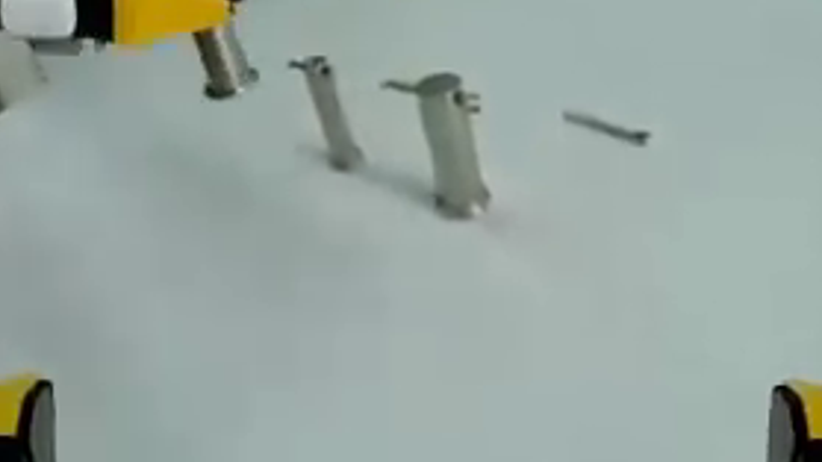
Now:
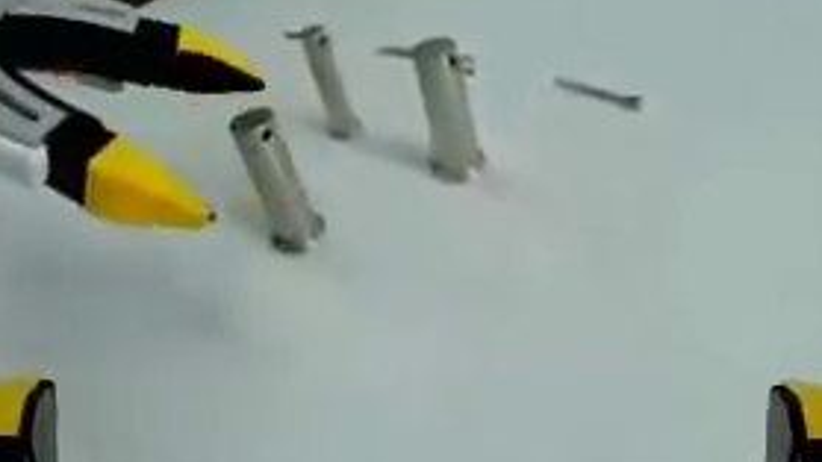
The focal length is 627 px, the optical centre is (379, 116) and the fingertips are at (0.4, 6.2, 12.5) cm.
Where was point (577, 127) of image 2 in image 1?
[584, 162]
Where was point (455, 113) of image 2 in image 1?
[459, 149]
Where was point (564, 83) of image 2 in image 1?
[572, 118]
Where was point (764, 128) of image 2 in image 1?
[771, 160]
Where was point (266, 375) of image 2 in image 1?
[265, 397]
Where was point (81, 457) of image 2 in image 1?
out of view
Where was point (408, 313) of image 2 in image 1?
[410, 348]
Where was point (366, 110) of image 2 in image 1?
[368, 141]
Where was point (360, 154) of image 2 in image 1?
[362, 186]
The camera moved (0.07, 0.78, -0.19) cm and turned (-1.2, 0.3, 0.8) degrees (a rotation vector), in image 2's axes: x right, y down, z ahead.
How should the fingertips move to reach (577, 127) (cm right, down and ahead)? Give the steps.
Match in image 1: (584, 162)
Lens distortion: too large to triangulate
Estimated depth ≈ 29.6 cm
Right of the camera ≈ 9.7 cm
Down from the camera ≈ 0.5 cm
From the fingertips = (right, down, depth) - fingertips = (9.7, 0.5, 29.6) - (0.4, 6.2, 12.5) = (9.3, -5.7, 17.1) cm
Between the fingers? no
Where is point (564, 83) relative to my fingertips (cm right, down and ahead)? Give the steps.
Match in image 1: (572, 118)
Lens distortion: too large to triangulate
Estimated depth ≈ 33.0 cm
Right of the camera ≈ 10.0 cm
Down from the camera ≈ -1.8 cm
From the fingertips = (right, down, depth) - fingertips = (10.0, -1.8, 33.0) - (0.4, 6.2, 12.5) = (9.6, -8.0, 20.5) cm
Between the fingers? no
